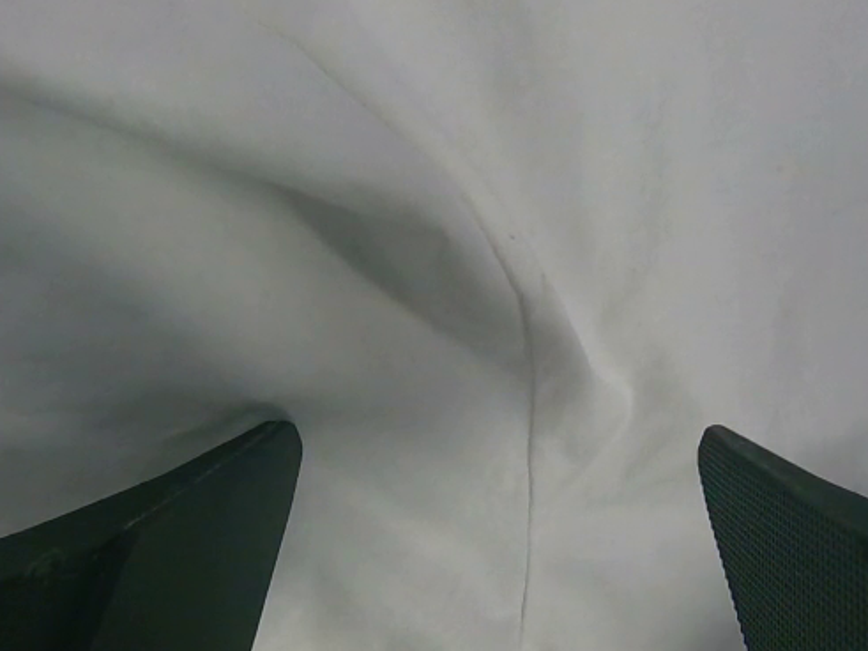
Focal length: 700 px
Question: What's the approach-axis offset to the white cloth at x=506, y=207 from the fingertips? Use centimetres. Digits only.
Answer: 4.4

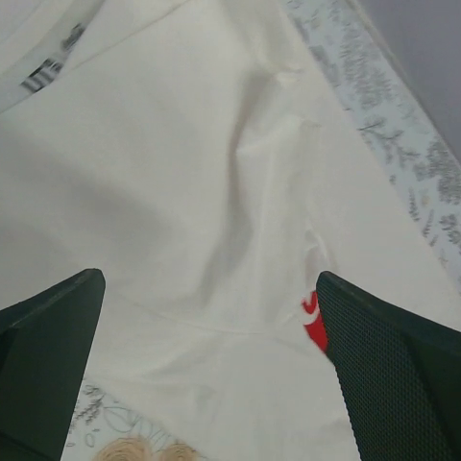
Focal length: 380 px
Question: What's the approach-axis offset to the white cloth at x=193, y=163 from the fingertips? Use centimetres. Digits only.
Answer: 10.7

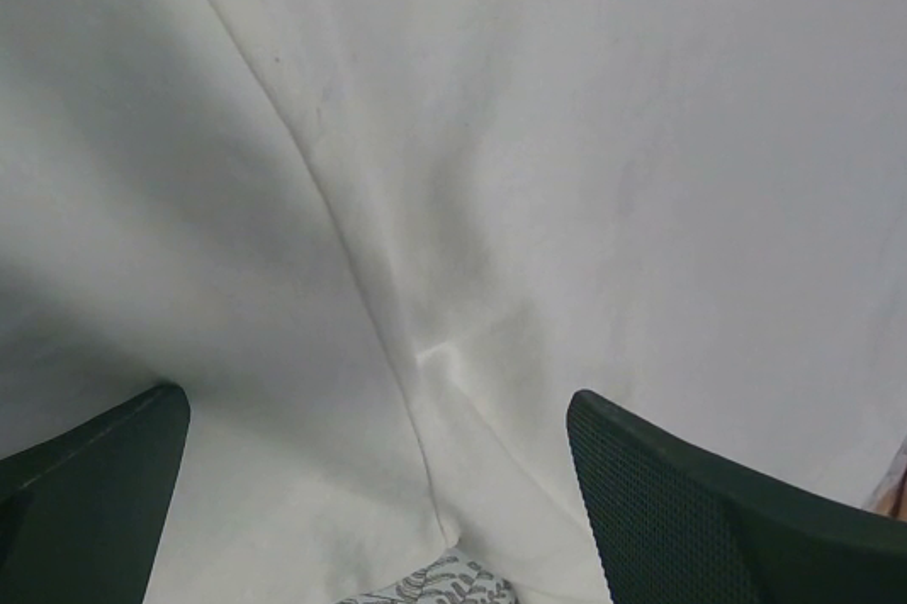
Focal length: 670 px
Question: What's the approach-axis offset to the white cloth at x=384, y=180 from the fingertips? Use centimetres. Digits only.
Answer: 4.6

